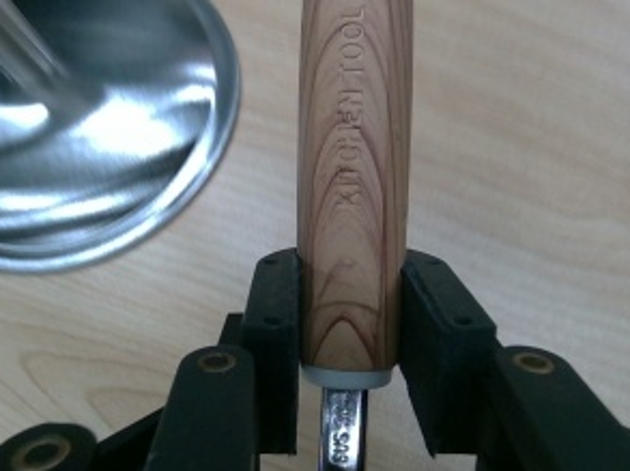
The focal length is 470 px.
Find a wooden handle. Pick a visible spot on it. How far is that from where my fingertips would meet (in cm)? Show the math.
Where the fingertips would meet: pixel (345, 285), depth ≈ 11.2 cm
Wooden handle: pixel (355, 52), depth ≈ 9.0 cm
Ahead = object depth - fingertip depth = 9.0 - 11.2 = -2.2 cm
Right of the fingertips ≈ 0.0 cm
Down from the fingertips ≈ -4.6 cm
Straight-line distance = √(ahead² + right² + down²) = √((-2.2)² + 0.0² + (-4.6)²) = 5.1 cm
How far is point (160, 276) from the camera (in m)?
0.169
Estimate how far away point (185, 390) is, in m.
0.064
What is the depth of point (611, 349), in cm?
15.6
